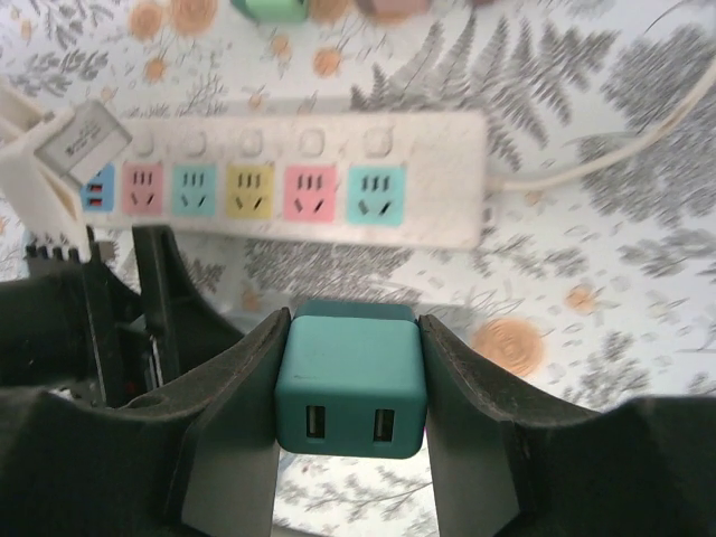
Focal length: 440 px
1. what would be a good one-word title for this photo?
electricity
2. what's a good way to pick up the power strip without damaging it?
lift it by its body rather than tugging on the cord.
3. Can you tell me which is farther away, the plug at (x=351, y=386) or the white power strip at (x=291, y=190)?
The white power strip.
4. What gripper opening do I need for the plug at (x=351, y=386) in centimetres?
3.9 cm.
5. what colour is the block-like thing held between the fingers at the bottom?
it's a teal green.
